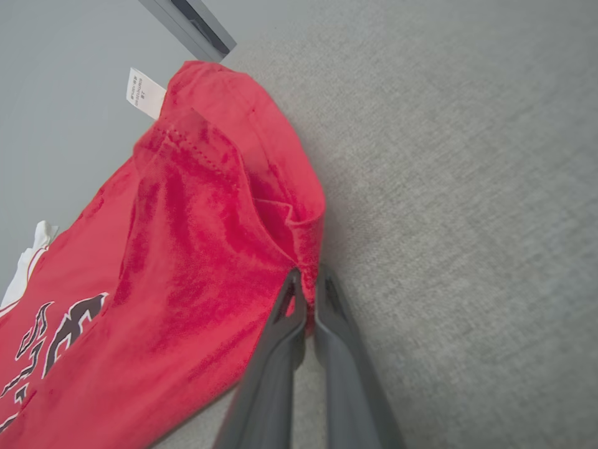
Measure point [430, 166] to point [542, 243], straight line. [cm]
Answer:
3.8 cm or so.
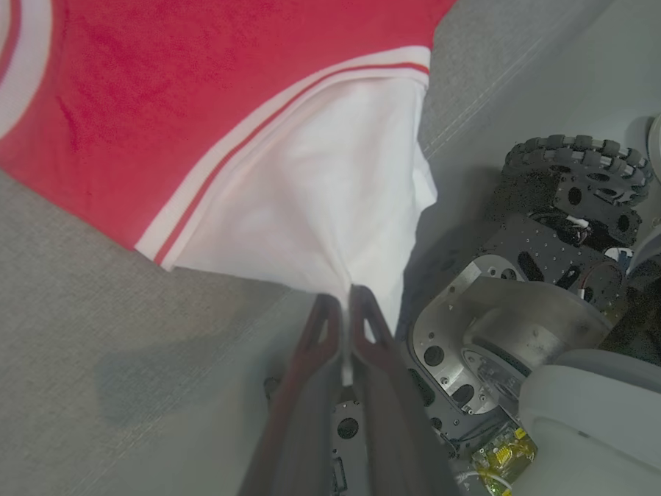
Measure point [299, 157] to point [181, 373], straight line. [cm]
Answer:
12.0 cm or so.
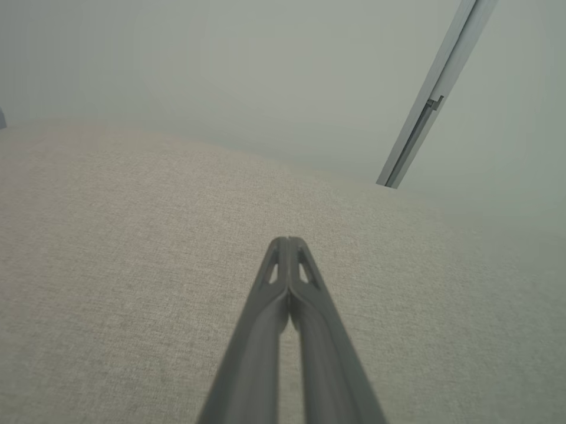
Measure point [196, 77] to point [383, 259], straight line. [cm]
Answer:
59.5 cm or so.
